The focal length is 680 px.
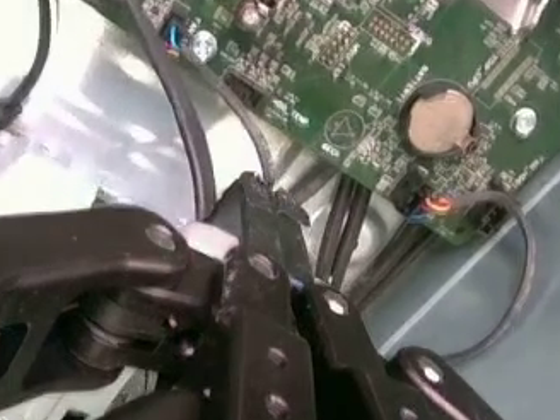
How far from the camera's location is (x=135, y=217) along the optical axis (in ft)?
0.370

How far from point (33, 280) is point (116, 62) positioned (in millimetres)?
141

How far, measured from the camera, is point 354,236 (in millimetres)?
243

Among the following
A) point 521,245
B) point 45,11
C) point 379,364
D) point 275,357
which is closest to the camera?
point 275,357

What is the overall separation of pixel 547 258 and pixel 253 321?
16.5 cm

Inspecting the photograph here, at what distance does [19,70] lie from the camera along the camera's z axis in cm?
20.9

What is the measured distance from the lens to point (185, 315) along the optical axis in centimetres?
10.9

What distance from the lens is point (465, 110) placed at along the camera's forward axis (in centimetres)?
21.0

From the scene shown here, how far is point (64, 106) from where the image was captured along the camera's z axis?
0.711ft

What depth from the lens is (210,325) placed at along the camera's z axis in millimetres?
104

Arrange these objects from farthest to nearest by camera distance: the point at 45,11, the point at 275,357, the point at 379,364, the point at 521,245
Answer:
1. the point at 521,245
2. the point at 45,11
3. the point at 379,364
4. the point at 275,357

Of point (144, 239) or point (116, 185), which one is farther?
point (116, 185)

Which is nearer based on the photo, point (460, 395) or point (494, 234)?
point (460, 395)

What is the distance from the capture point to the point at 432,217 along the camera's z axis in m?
0.232

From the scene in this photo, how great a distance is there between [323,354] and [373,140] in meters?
0.119

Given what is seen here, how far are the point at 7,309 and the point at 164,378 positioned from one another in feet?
0.122

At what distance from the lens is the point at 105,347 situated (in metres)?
0.104

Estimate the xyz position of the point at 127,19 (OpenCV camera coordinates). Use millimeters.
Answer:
(-41, -51, 183)

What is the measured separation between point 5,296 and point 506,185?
185 millimetres

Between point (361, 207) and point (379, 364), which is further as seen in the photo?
point (361, 207)

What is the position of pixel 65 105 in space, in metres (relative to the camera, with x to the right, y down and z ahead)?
(-0.069, -0.034, 0.217)

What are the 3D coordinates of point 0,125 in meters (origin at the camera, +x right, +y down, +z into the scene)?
(-0.089, -0.027, 0.211)

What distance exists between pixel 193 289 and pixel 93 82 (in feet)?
0.408
